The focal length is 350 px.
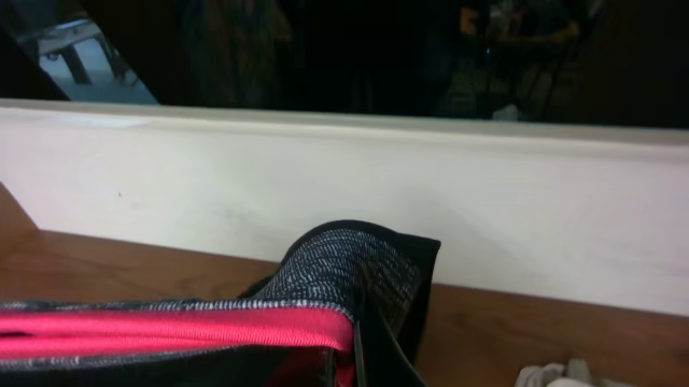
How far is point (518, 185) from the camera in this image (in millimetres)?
592

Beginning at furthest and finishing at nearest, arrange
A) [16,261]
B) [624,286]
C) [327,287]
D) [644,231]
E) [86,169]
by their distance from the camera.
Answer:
1. [16,261]
2. [86,169]
3. [624,286]
4. [644,231]
5. [327,287]

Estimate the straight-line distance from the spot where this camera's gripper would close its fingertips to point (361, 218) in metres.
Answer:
0.621

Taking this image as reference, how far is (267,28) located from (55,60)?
0.457 m

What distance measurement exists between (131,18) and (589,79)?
2.466 feet

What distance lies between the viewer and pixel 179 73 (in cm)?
64.8

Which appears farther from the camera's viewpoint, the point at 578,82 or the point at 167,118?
the point at 167,118

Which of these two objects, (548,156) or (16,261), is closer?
(548,156)

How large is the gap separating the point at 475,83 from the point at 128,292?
0.858 meters

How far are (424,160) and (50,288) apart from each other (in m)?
0.916

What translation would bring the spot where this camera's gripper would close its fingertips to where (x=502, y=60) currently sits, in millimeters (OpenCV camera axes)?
(245, -235, 434)

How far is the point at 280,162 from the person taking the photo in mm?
667

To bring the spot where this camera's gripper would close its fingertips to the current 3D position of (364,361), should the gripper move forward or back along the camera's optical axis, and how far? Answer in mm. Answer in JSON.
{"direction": "back", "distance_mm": 35}

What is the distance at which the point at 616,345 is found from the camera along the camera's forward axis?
656 millimetres

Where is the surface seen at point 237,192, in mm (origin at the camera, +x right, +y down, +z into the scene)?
(-220, 2, 740)

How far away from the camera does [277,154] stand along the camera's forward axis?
656 millimetres

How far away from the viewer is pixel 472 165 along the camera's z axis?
0.587 m

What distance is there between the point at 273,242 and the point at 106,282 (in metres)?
0.422

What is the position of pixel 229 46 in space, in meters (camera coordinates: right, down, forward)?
(-0.192, -0.251, 0.600)

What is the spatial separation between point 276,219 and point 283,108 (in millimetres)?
250

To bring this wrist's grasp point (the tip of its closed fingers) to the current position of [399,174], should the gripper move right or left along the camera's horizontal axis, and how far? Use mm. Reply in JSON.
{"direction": "right", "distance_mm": 106}

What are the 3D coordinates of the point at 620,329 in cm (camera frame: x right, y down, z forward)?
(55.0, 27.1, 68.0)

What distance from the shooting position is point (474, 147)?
567 mm

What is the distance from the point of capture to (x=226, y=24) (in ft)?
1.892

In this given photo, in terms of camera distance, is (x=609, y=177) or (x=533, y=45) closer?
(x=533, y=45)

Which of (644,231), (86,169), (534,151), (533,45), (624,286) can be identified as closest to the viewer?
(533,45)

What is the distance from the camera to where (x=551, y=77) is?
1.732 ft
